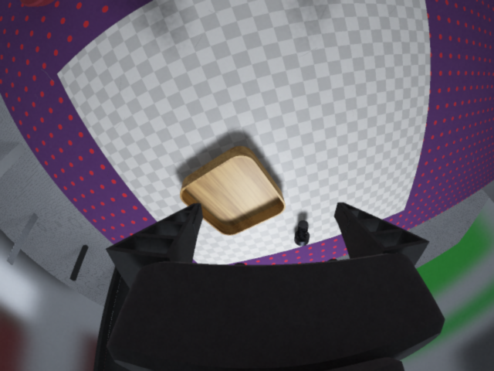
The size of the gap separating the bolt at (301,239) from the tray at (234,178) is 4.8 centimeters.
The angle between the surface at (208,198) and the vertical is 90°.
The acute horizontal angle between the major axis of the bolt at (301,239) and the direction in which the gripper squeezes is 83°.
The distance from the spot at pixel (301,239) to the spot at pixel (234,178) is 14.8 centimeters.
